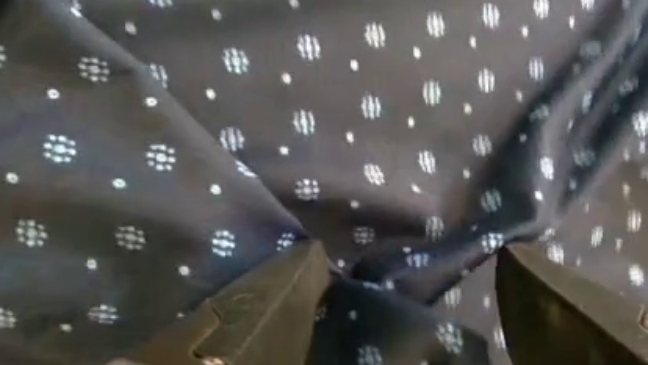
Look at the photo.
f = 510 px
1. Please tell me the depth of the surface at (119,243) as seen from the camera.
about 108 mm
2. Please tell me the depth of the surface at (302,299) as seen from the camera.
about 94 mm
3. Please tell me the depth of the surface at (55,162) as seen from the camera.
about 105 mm
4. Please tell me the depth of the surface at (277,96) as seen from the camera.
about 118 mm
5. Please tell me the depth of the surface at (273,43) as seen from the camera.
about 117 mm
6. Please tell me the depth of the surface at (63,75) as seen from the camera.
about 107 mm
